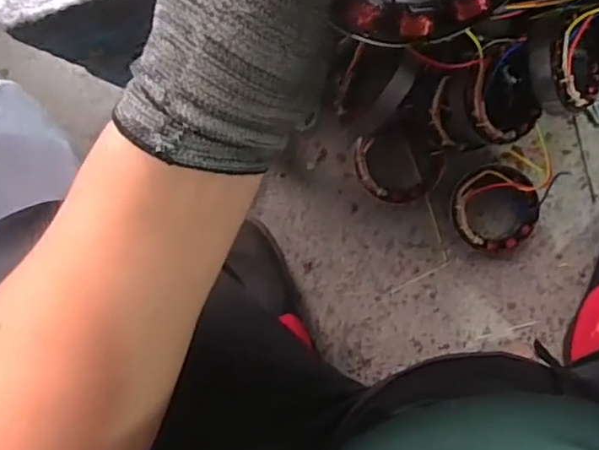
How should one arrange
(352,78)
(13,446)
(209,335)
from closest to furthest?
1. (13,446)
2. (209,335)
3. (352,78)

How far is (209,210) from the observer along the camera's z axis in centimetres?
25.4

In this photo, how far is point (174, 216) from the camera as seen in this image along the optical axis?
246 mm

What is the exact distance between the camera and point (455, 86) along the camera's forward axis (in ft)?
2.213

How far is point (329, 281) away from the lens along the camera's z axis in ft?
2.671

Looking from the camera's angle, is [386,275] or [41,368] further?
[386,275]

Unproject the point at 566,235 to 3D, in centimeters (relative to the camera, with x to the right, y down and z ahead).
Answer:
(36.6, 1.3, 77.6)

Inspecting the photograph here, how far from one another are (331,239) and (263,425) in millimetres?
391

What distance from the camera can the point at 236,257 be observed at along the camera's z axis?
73.1cm

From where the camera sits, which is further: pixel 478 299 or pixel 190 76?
pixel 478 299

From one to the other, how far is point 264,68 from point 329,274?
620 millimetres

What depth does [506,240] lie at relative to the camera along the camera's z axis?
74.8 cm

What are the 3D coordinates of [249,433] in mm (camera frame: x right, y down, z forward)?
(-35, 154, 440)

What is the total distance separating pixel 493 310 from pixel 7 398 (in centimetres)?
66.4

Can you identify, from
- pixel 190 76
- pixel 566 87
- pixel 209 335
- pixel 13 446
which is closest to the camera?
pixel 190 76

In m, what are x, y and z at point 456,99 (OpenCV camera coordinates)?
(0.185, -0.147, 0.678)

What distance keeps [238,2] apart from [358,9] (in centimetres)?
6.4

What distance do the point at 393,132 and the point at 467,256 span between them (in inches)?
7.77

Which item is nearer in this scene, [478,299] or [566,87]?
[566,87]

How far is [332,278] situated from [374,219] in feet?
0.322

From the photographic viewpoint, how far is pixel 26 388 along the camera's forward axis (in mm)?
260

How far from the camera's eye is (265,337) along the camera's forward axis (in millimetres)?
460

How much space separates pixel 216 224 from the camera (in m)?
0.262
